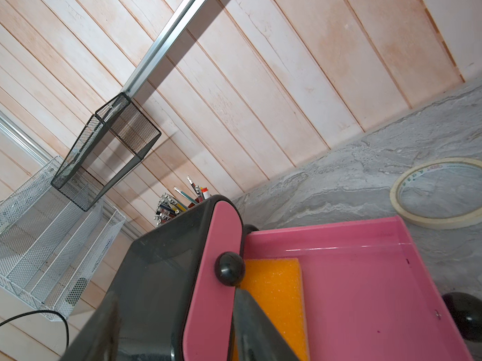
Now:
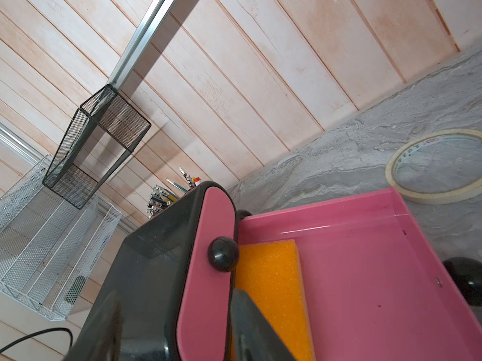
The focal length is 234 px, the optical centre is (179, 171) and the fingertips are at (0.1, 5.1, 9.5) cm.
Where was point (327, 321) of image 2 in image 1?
[327, 340]
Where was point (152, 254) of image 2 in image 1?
[153, 259]
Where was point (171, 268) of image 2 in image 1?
[180, 278]
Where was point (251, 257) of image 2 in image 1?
[254, 272]
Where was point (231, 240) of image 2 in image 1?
[237, 255]
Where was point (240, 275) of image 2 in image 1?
[243, 290]
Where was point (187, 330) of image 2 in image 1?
[193, 340]
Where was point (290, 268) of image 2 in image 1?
[292, 287]
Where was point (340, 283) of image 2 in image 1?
[341, 302]
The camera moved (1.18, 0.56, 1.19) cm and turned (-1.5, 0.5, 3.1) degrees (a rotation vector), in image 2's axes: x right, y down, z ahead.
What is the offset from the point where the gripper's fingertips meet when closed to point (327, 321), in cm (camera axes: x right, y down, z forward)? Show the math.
Same point in image 1: (327, 340)
Lens distortion: small
With the camera's turn undone = (327, 340) rotated by (1.5, -0.5, -3.1) degrees = (330, 322)
Shift in x = 330 − 327 = 3 px, too small to triangulate
Depth by eye ≈ 21.4 cm
Right of the camera ≈ 13.7 cm
Down from the camera ≈ 12.8 cm
From the fingertips = (right, down, depth) − fingertips = (13.7, 12.8, 21.4) − (0.1, 5.1, 9.5) = (13.6, 7.7, 11.9) cm
Between the fingers? no
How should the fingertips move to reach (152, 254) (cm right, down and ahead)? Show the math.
Same point in image 1: (153, 259)
Lens distortion: small, but non-square pixels can throw off triangulation
Depth by eye ≈ 27.4 cm
Right of the camera ≈ -3.1 cm
Down from the camera ≈ 9.0 cm
From the fingertips = (right, down, depth) − fingertips = (-3.1, 9.0, 27.4) − (0.1, 5.1, 9.5) = (-3.2, 3.9, 17.9) cm
Between the fingers? no
